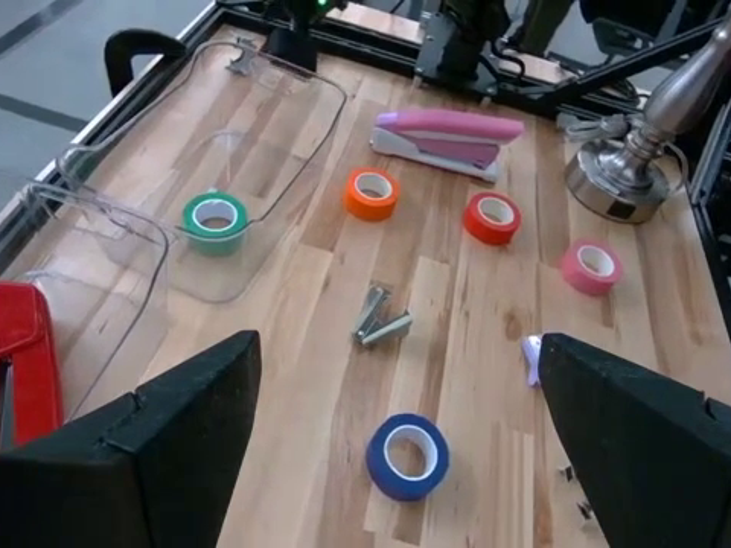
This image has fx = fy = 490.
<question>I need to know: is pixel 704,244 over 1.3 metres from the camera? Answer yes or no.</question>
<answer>no</answer>
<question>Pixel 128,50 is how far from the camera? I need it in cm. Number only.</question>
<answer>62.3</answer>
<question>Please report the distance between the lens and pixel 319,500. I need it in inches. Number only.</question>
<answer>14.5</answer>
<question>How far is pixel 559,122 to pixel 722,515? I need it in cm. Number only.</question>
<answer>77.5</answer>
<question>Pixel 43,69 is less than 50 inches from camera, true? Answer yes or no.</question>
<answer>no</answer>
